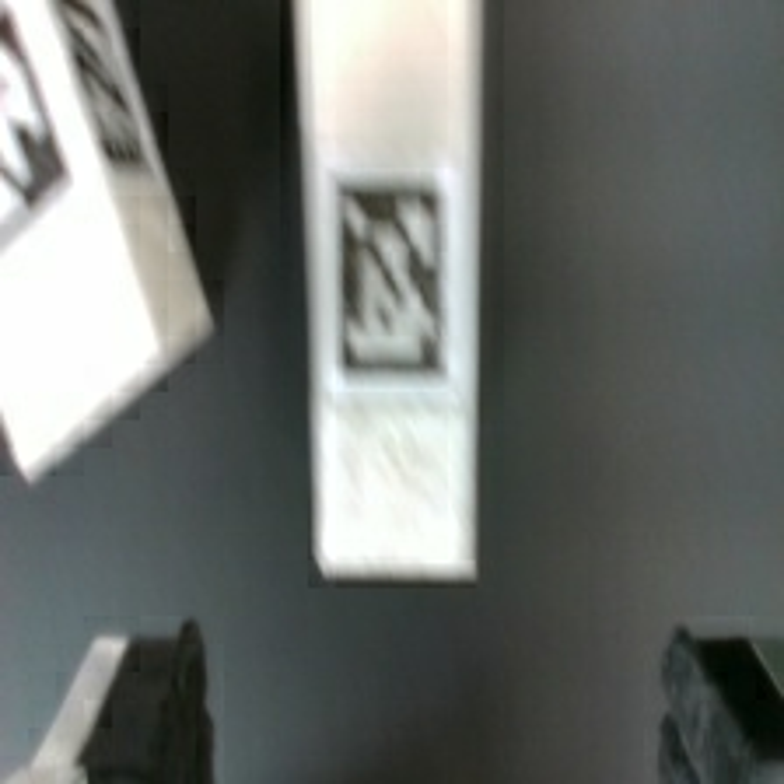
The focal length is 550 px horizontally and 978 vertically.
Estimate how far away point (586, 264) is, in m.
0.134
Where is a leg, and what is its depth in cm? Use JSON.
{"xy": [393, 299], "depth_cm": 10.2}
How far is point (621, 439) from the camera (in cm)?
13.9
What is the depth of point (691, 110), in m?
0.131
